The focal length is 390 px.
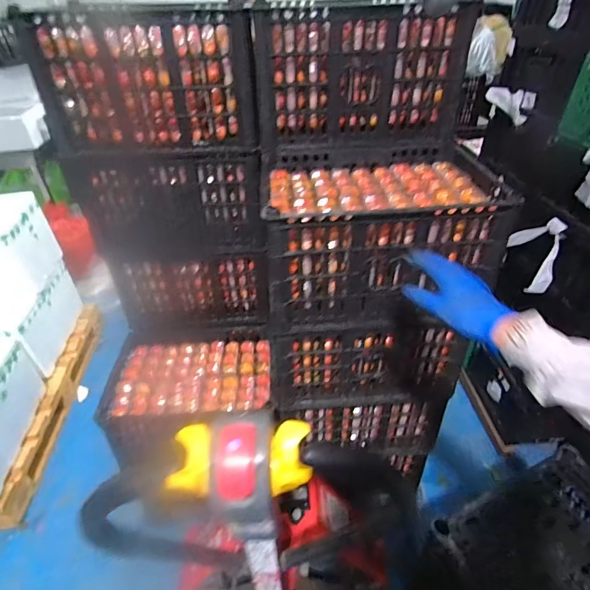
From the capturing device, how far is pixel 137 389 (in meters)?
1.076

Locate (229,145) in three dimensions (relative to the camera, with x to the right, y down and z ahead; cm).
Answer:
(-15.8, -35.9, 93.0)

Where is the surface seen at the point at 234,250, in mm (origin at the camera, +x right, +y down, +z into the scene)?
(-172, -125, 1099)

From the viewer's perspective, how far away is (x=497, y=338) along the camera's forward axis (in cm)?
45.2

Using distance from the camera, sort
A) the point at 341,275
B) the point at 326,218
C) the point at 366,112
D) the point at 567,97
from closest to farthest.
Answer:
the point at 326,218
the point at 341,275
the point at 366,112
the point at 567,97

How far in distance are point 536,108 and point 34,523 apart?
216.1 centimetres

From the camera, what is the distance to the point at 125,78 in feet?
2.650

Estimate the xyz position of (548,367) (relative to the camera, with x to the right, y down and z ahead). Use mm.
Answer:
(274, 78, 418)

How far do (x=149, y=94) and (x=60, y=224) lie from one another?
1962 millimetres

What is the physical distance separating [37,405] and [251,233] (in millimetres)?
1229

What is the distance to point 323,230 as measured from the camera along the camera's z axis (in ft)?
2.333

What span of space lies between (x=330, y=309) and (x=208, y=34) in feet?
2.015

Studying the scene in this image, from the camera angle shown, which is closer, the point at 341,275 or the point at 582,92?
the point at 341,275

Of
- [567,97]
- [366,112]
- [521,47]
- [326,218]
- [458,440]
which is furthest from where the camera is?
[458,440]

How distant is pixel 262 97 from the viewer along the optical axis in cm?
86.1

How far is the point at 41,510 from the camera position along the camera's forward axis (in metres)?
1.427

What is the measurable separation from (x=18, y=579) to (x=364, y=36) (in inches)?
75.27

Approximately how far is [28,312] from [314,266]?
4.666 ft

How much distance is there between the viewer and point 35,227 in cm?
165.9

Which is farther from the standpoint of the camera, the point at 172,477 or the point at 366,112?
the point at 366,112

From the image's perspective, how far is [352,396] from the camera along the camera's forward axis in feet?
3.414

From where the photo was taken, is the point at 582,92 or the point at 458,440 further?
the point at 458,440

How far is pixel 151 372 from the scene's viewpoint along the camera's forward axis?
1.122 m
